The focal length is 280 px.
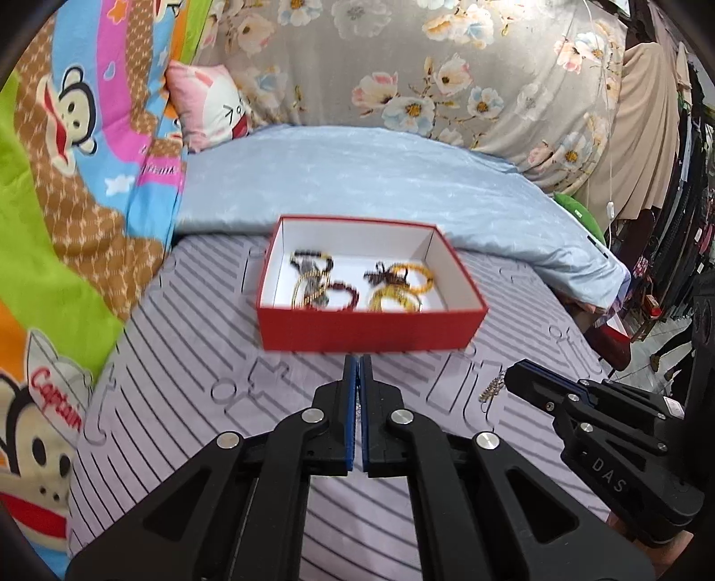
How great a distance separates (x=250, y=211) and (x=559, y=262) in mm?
641

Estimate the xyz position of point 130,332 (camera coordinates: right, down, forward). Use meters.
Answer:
(-0.271, 0.050, 0.242)

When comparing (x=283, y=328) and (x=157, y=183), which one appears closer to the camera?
(x=283, y=328)

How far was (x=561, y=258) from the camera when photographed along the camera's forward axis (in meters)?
0.496

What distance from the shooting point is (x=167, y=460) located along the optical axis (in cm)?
15.9

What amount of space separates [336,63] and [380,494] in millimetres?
1209

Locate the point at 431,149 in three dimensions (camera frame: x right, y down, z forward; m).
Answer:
(0.291, -0.553, 0.955)

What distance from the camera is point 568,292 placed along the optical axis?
50.8cm

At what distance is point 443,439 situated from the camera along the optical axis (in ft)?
0.218

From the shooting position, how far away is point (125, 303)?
30.4 centimetres

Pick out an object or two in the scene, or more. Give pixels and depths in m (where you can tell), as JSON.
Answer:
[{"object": "open red box", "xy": [371, 330], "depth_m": 0.259}, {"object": "pale blue quilt", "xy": [357, 174], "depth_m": 0.620}, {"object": "colourful monkey-print blanket", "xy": [68, 178]}, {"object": "striped lilac bedsheet", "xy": [178, 357], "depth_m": 0.238}, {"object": "pink cartoon pillow", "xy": [210, 107], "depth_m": 0.649}]

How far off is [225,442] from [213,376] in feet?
0.668

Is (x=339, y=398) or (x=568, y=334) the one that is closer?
(x=339, y=398)

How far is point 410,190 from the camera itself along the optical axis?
58.6 centimetres

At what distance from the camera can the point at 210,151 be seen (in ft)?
2.253

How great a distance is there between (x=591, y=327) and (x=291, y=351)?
773 millimetres

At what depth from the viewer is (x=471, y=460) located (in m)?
0.062
